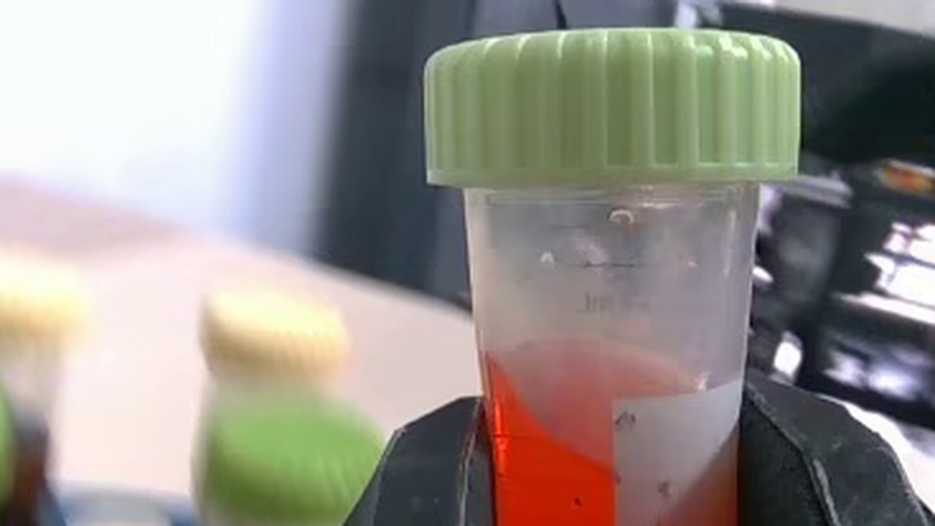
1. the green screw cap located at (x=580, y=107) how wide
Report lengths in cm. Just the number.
1.2
